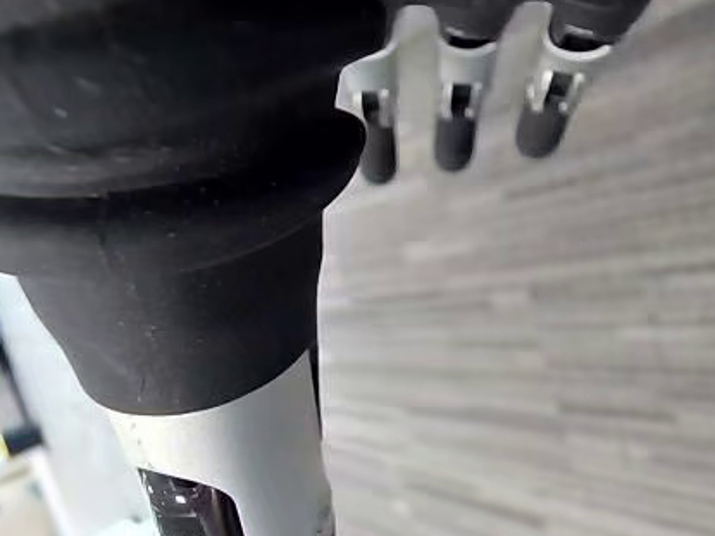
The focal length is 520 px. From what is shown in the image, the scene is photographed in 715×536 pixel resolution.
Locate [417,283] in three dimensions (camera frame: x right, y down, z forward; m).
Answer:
(0.116, 0.029, 0.991)

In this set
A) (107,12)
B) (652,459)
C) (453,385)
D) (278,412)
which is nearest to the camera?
(107,12)

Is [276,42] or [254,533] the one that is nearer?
[276,42]

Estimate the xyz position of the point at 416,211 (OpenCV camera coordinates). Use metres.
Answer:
(0.106, -0.102, 0.925)

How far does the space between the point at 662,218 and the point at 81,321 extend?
0.670 m

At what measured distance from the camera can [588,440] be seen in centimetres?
79.9

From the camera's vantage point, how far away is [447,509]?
1166 millimetres

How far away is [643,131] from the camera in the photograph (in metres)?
0.578

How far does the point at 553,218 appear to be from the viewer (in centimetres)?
71.1

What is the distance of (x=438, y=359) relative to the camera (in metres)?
1.019

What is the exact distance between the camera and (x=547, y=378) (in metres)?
0.820

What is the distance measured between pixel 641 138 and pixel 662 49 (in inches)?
3.99

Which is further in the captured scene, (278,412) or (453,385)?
(453,385)

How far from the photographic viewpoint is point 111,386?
6.7cm

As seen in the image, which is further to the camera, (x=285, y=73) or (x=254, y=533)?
(x=254, y=533)

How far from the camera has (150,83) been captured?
0.159ft

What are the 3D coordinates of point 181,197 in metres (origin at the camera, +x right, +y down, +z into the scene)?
(-0.017, -0.007, 0.054)

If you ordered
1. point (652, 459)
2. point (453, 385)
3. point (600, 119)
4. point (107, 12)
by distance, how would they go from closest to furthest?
point (107, 12) < point (600, 119) < point (652, 459) < point (453, 385)

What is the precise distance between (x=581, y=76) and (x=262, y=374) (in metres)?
0.127

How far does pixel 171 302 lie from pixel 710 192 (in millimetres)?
646

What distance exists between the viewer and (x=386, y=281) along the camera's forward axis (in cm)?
106.6

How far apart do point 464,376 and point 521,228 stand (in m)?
0.340

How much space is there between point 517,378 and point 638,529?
0.278m
